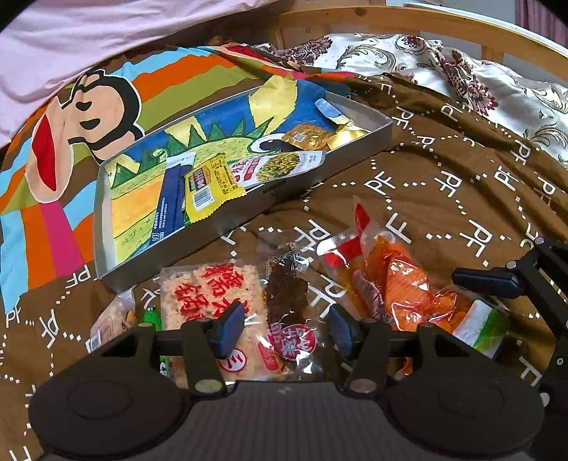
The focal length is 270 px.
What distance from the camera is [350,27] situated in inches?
17.91

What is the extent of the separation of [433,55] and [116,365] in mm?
512

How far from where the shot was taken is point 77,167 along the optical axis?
0.995ft

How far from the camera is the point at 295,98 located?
38.3 cm

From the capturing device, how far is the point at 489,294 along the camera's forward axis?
0.128 metres

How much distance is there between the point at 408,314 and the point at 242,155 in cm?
27.0

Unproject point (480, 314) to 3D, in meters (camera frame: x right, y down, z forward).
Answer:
(0.122, 0.042, 0.129)

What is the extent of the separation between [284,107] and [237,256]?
290mm

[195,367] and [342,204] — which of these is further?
[342,204]

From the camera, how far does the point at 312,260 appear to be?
0.661ft

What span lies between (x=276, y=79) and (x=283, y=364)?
43.4 centimetres

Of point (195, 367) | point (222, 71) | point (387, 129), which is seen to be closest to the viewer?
point (195, 367)

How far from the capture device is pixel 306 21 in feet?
1.718

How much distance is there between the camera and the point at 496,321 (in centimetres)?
12.0

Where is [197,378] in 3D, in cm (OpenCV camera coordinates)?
(-2.4, 3.6, 6.2)

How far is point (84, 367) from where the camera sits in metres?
0.053

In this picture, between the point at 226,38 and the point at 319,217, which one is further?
the point at 226,38
